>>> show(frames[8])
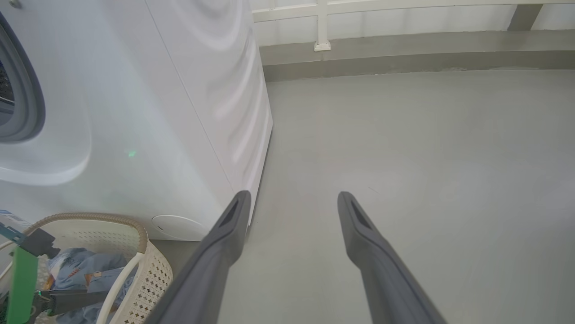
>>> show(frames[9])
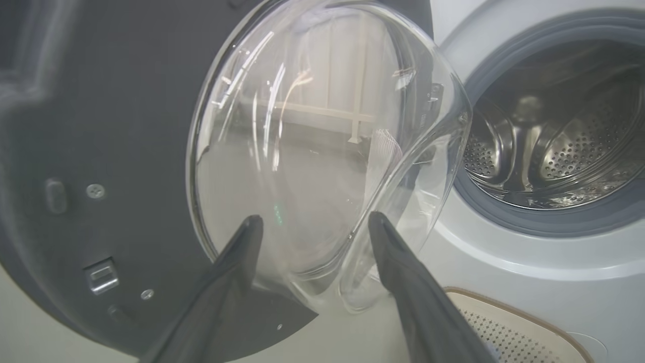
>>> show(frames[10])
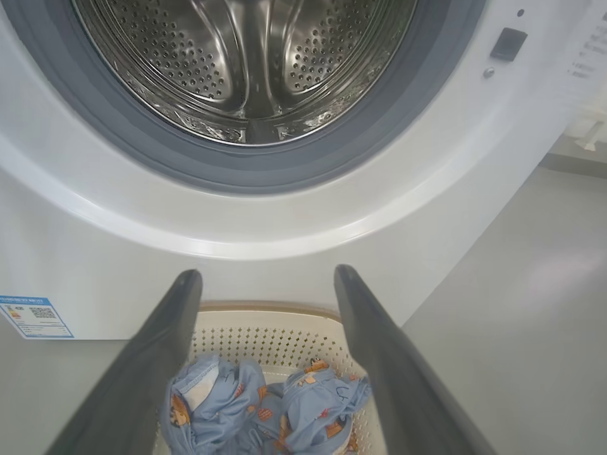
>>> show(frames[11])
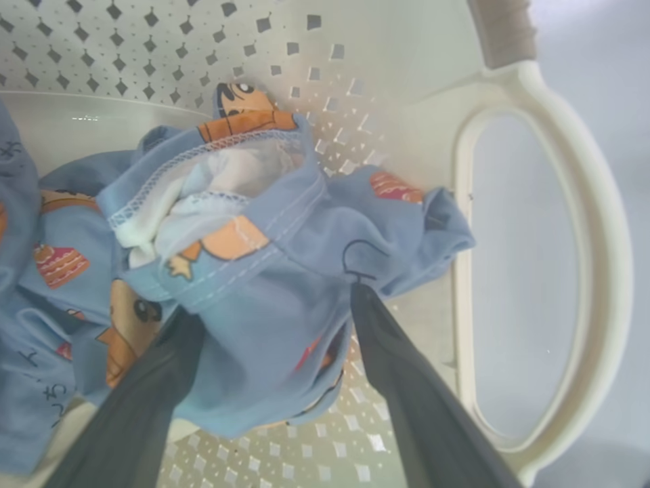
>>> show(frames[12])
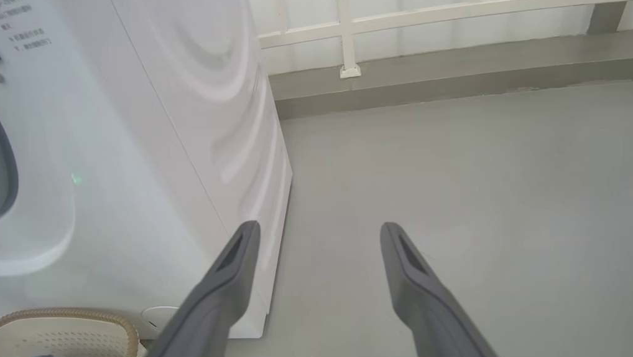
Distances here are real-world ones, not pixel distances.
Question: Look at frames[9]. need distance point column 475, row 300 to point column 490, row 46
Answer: 47.5 centimeters

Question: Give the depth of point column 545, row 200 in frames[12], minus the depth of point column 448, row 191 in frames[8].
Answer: 11.1 centimeters

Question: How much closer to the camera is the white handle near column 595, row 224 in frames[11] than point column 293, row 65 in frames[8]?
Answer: 85.7 centimeters

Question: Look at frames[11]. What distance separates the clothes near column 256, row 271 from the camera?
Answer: 8.3 centimeters

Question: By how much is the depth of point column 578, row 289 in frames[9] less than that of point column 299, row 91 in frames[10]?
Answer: 17.4 centimeters

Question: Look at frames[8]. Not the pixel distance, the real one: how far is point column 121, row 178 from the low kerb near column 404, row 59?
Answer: 101.1 centimeters

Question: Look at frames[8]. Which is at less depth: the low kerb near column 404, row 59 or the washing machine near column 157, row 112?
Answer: the washing machine

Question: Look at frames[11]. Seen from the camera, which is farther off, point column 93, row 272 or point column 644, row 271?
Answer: point column 644, row 271

